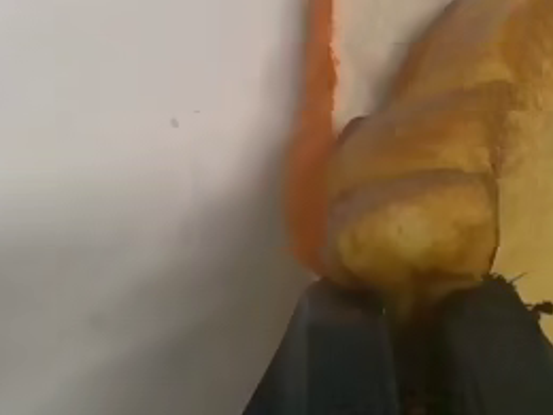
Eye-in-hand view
1. Compute the depth of the point at (373, 98) in camera coordinates. Answer in cm.
It's roughly 14.6cm from the lens.
2. Compute the depth of the point at (54, 294) in camera coordinates. Answer in cm.
It's roughly 11.0cm from the lens.
3. Compute the depth of the point at (454, 230) in camera coordinates. Answer in cm.
It's roughly 8.3cm from the lens.
4. Compute the depth of the point at (32, 92) in camera coordinates. Answer in cm.
It's roughly 12.2cm from the lens.
5. Compute the depth of the point at (517, 369) in camera coordinates. Answer in cm.
It's roughly 7.2cm from the lens.
6. Compute the depth of the point at (228, 301) in camera coordinates. Answer in cm.
It's roughly 12.1cm from the lens.
7. Depth of the point at (403, 60) from the viewer (cm)?
15.1cm from the camera.
8. How far apart, point to point, are the point at (32, 92) and the point at (403, 60) (cm)?
Just about 6.5cm.
